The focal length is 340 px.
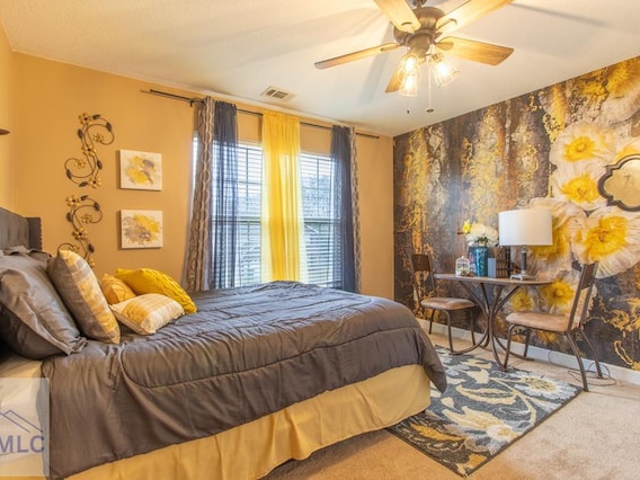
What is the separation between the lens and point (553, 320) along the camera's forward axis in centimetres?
276

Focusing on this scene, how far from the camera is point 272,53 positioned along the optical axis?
2536 millimetres

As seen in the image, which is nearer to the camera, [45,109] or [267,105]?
[45,109]

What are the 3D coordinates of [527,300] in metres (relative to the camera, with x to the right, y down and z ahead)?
(2.03, 0.59, 3.37)

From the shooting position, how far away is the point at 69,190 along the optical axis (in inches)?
103

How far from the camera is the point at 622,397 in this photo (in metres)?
2.50

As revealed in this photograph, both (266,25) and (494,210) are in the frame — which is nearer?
(266,25)

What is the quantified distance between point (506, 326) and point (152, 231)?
11.8 feet

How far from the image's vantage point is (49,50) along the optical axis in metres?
2.41

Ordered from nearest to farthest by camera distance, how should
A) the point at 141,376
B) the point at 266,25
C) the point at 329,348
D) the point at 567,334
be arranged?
the point at 141,376, the point at 329,348, the point at 266,25, the point at 567,334

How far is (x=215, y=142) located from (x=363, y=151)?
1.98m

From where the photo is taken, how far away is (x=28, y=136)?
2.48 metres

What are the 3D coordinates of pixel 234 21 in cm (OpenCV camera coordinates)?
(-55, -141, 215)

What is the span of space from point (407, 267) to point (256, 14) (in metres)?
3.40

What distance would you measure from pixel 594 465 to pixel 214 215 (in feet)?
10.2

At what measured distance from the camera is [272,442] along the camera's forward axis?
1546mm

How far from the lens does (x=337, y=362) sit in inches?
68.4

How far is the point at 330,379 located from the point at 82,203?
2433mm

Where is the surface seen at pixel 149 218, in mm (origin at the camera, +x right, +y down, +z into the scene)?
(-1521, -196, 2930)

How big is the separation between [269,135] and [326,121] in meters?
0.83

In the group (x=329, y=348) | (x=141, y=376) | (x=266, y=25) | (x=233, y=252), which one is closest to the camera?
(x=141, y=376)

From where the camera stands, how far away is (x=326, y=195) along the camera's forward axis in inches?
157

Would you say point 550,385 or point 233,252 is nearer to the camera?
point 550,385
